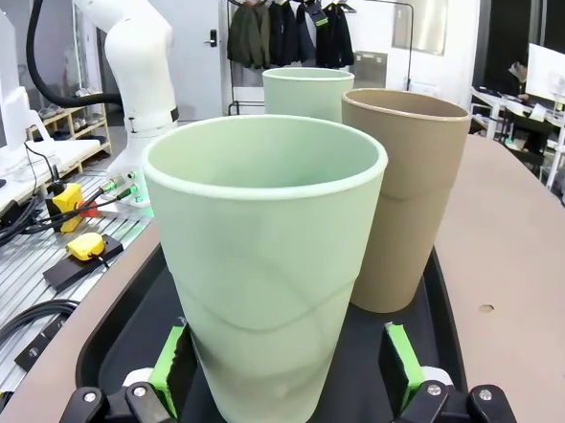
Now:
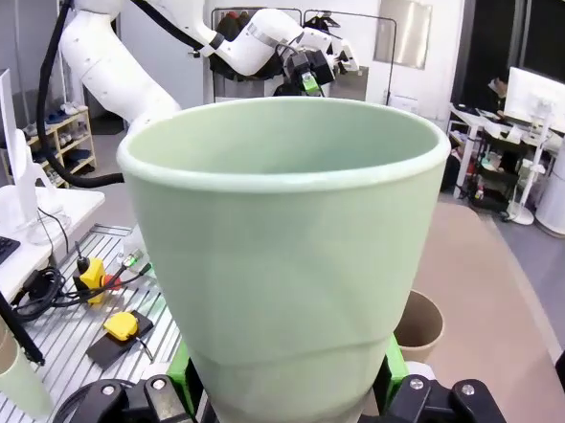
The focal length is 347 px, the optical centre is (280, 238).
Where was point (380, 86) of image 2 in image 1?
[400, 73]
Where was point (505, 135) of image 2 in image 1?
[527, 114]
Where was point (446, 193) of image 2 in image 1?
hidden
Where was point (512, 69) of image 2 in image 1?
[532, 47]
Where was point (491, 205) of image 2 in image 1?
hidden
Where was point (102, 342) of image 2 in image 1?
[63, 263]
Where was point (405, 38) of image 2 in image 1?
[423, 24]
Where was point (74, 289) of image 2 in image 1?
[47, 216]
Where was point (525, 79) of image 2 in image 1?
[545, 58]
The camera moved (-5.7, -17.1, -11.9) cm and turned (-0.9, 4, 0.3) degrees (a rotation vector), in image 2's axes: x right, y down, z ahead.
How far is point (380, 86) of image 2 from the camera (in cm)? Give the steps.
Match in image 1: (400, 73)
Lens distortion: too large to triangulate
Estimated depth ≈ 360.3 cm
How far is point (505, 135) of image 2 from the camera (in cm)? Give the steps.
Match in image 1: (527, 114)
Lens distortion: too large to triangulate
Estimated depth ≈ 232.7 cm
